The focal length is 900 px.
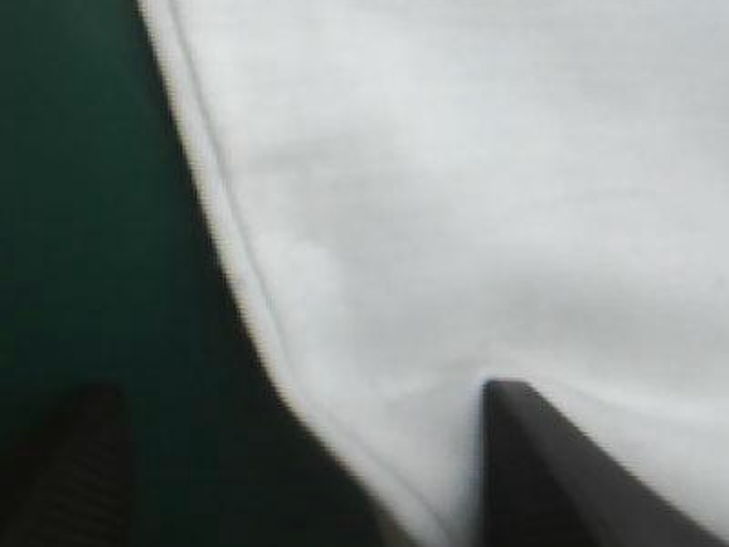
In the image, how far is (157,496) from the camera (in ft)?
0.41

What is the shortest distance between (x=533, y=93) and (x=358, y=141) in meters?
0.03

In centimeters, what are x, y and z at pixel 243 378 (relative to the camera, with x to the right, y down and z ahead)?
(-1.7, 1.4, 12.4)

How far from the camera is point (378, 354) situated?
0.12 metres

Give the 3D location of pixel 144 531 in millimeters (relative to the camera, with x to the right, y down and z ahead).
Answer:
(-30, 35, 126)

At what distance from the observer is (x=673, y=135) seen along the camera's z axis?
0.13 meters

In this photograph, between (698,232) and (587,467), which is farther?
(698,232)

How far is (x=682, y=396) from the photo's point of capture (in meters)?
0.13

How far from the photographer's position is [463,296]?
0.12m

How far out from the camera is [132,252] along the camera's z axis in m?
0.12

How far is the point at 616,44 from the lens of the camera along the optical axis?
0.416ft

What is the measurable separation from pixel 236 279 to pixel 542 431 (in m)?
0.04

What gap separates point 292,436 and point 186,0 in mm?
61

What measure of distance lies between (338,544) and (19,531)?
6.1 cm

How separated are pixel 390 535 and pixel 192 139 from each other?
61 millimetres

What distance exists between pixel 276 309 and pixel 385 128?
28 millimetres

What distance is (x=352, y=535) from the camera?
0.438 ft

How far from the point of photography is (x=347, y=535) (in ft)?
0.44

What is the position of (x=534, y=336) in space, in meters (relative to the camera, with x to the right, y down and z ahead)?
(0.023, 0.008, 0.127)
